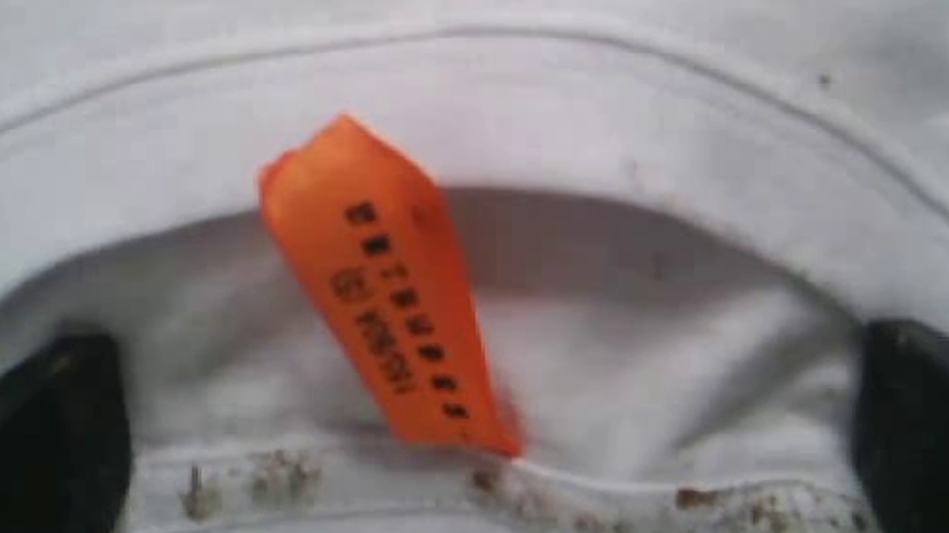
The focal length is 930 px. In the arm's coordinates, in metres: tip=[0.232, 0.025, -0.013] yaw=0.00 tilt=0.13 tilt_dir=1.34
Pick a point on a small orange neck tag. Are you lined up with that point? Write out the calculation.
Small orange neck tag: pixel (390, 296)
Where the gripper would land: (490, 397)
Error right in the picture ≈ -0.012 m
Error up in the picture ≈ 0.016 m
Picture right, in the arm's axes = (cos(yaw), sin(yaw)) = (cos(0.00), sin(0.00)) = (1.000, 0.000)
Picture up, in the arm's axes = (-sin(yaw), cos(yaw)) = (0.000, 1.000)
Move = error right · picture right + error up · picture up = -0.012 · (1.000, 0.000) + 0.016 · (0.000, 1.000) = (-0.012, 0.016) m
Goal = tip + move = (0.232, 0.025) + (-0.012, 0.016) = (0.220, 0.041) m
Length of the move = √((-0.012)² + 0.016²) = 0.02000 m
Lined up (within 0.02 m)? 0.02000 ≥ 0.02, so no
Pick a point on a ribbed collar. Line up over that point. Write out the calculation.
Ribbed collar: pixel (501, 96)
Where the gripper would land: (490, 397)
Error right in the picture ≈ 0.001 m
Error up in the picture ≈ 0.039 m
Picture right, in the arm's axes = (cos(yaw), sin(yaw)) = (cos(0.00), sin(0.00)) = (1.000, 0.000)
Picture up, in the arm's axes = (-sin(yaw), cos(yaw)) = (0.000, 1.000)
Move = error right · picture right + error up · picture up = 0.001 · (1.000, 0.000) + 0.039 · (0.000, 1.000) = (0.001, 0.039) m
Goal = tip + move = (0.232, 0.025) + (0.001, 0.039) = (0.233, 0.064) m
Length of the move = √(0.001² + 0.039²) = 0.039 m
Lined up already (within 0.02 m)? 0.039 ≥ 0.02, so no
